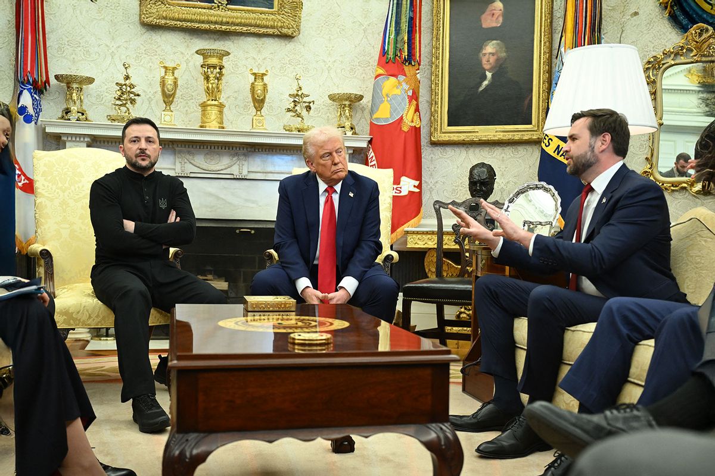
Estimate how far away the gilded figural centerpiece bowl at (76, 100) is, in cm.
530.5
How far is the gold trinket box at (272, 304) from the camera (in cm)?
253.7
